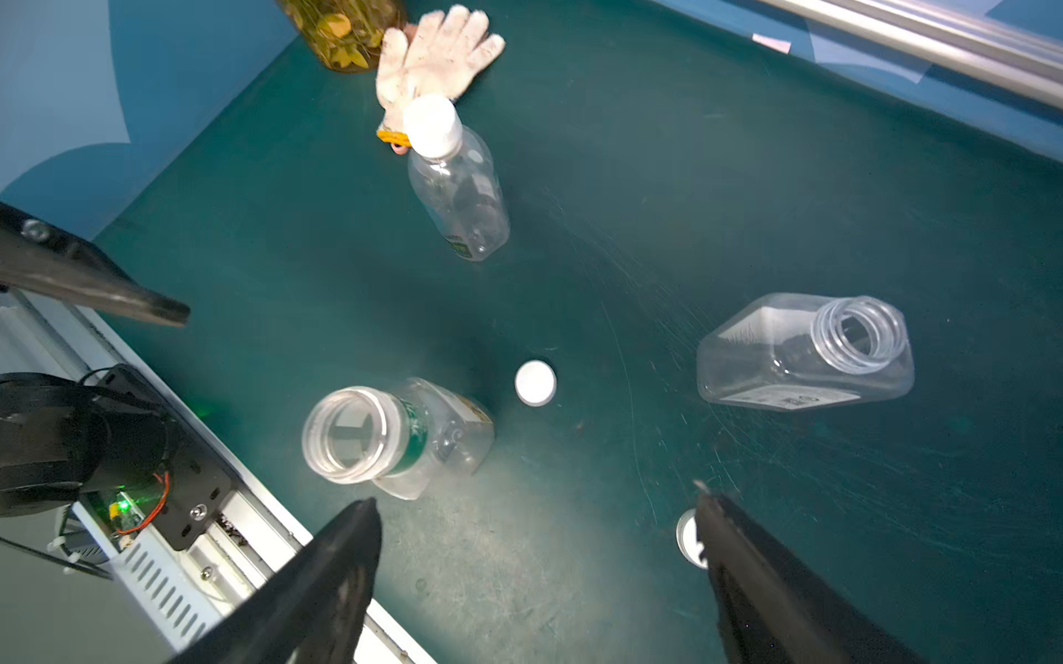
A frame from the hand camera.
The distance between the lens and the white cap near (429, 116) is 27cm.
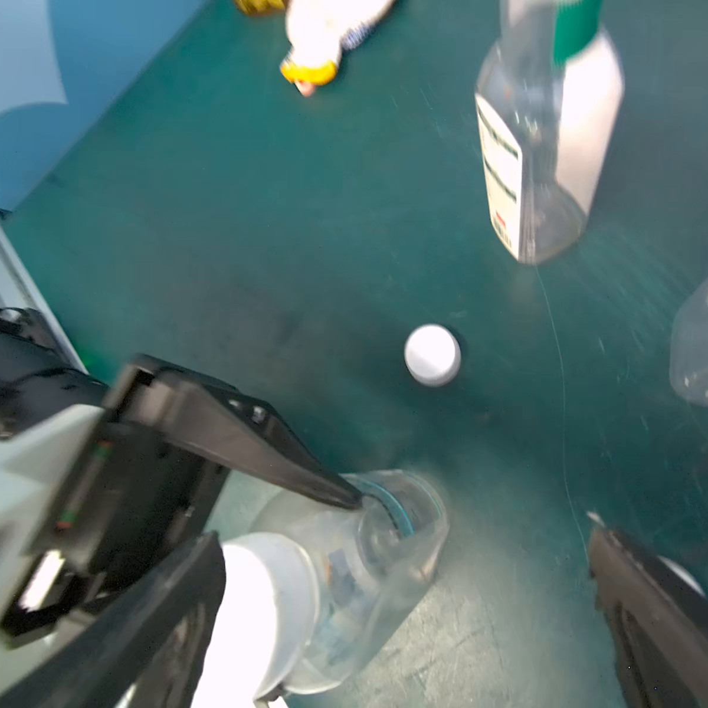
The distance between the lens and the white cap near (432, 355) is 29cm.
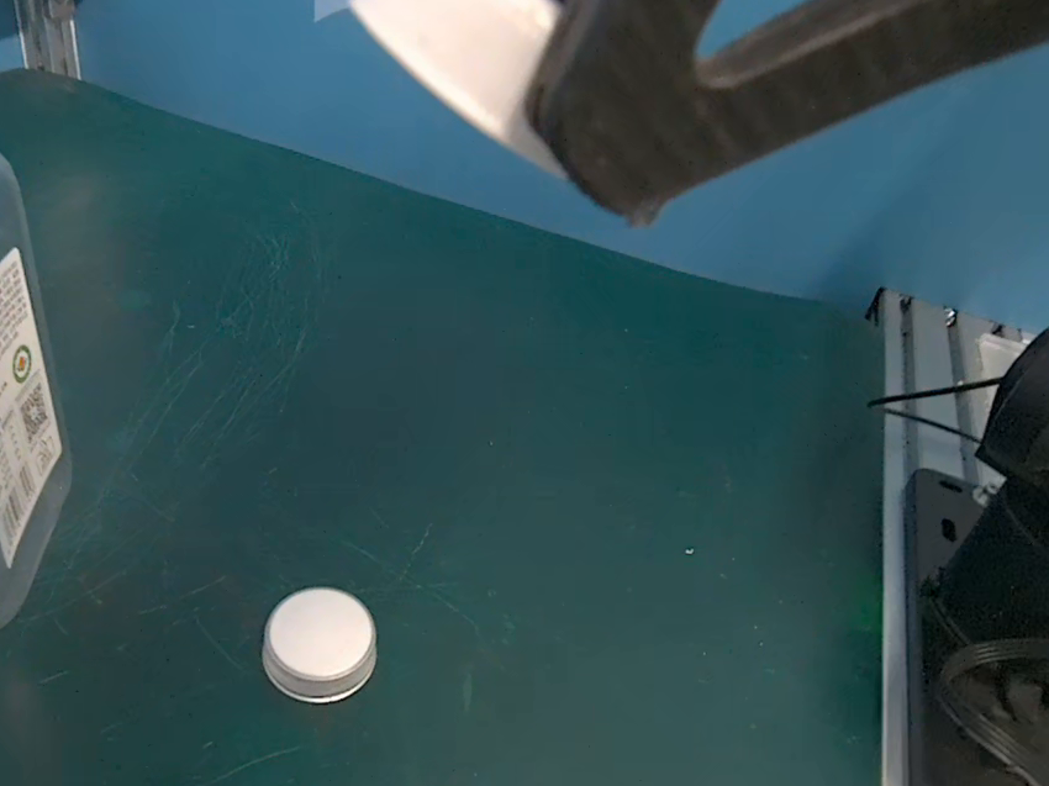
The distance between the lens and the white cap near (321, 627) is 29cm.
